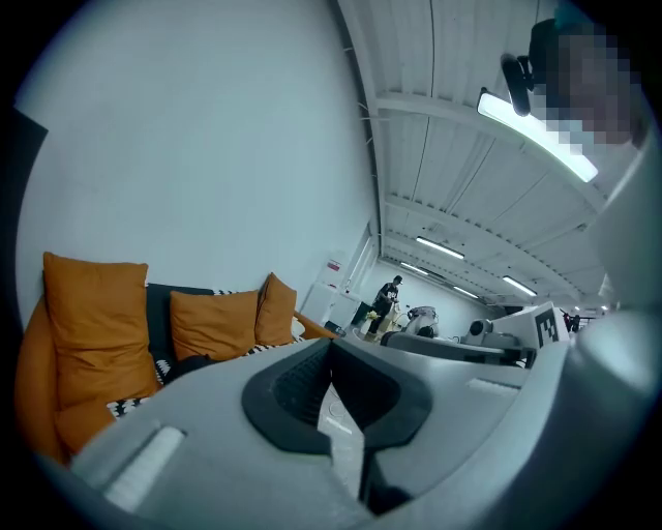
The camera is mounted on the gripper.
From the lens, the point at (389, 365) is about 6.7cm away.
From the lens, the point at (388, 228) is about 429.9cm away.
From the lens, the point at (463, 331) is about 412.1cm away.
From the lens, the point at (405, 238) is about 424.7cm away.
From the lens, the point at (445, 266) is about 447.4cm away.
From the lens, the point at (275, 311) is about 109.4cm away.
